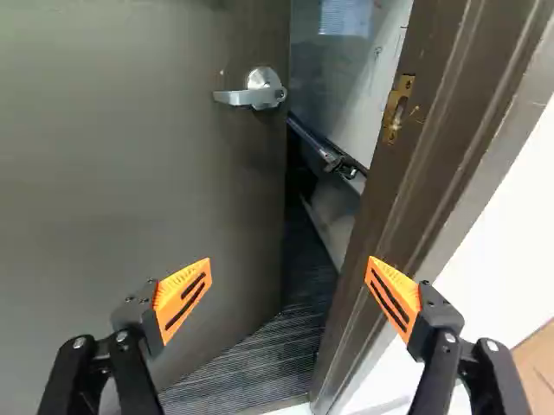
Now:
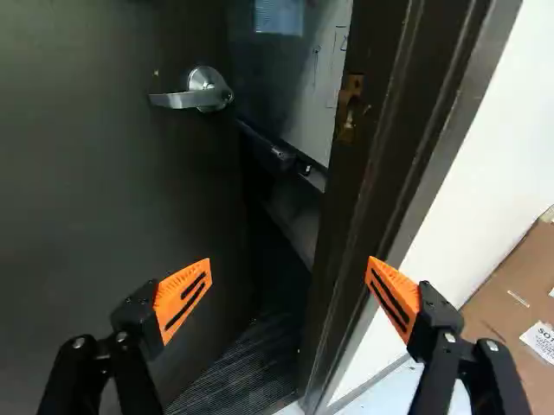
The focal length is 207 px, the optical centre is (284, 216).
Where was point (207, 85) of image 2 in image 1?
[263, 84]
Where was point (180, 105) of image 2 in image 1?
[237, 102]
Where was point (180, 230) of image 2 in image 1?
[223, 215]
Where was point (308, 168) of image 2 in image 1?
[353, 171]
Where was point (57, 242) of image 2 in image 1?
[127, 210]
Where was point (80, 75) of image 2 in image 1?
[160, 72]
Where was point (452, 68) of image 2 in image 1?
[510, 71]
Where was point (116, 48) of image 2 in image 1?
[190, 50]
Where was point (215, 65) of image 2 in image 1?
[273, 65]
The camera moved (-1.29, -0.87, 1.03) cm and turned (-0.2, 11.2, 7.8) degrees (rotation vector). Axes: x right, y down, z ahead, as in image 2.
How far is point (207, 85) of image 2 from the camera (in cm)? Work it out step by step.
Match in image 1: (263, 84)
Lens distortion: small
Corrected for the turn = (263, 84) rotated by (0.2, -11.2, -7.8) degrees = (202, 84)
Parallax in x = 202 - 207 = -5 px, too small to triangulate
Depth ~ 40.9 cm
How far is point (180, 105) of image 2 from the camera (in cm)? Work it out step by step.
Match in image 1: (237, 102)
Lens distortion: small
Corrected for the turn = (237, 102) rotated by (0.2, -11.2, -7.8) degrees = (175, 103)
Parallax in x = 175 - 180 = -5 px, too small to triangulate
Depth ~ 35.4 cm
